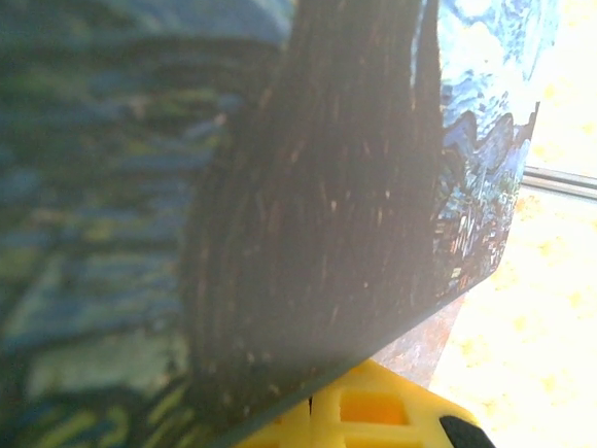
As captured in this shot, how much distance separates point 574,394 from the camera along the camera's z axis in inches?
23.08

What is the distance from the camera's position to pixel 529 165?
0.742 metres

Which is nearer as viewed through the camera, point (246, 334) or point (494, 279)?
point (246, 334)

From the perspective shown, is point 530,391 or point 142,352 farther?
point 530,391

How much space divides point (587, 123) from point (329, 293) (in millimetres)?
707

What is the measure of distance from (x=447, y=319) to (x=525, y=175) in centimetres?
35.8

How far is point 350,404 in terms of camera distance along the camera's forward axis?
0.071m

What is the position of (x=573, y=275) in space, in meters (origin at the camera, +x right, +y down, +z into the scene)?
(0.457, 0.085, 0.659)

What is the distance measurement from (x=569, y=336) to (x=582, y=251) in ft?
0.485

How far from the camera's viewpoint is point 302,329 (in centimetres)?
6.1

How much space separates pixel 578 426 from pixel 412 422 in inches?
26.95

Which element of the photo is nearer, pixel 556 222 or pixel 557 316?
pixel 557 316

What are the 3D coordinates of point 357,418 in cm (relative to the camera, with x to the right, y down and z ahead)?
(1.1, 3.5, 7.2)

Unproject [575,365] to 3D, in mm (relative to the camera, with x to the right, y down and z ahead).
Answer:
(420, 214, 602)

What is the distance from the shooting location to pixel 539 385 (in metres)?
0.608

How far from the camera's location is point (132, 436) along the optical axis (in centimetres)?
4.2

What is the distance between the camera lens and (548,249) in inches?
27.31

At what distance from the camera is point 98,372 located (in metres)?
0.038

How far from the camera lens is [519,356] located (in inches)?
25.04

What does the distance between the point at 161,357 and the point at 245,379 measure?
14 mm

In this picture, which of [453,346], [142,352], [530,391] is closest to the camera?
[142,352]

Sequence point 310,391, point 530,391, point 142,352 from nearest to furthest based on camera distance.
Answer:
point 142,352, point 310,391, point 530,391

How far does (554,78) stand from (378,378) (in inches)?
25.14
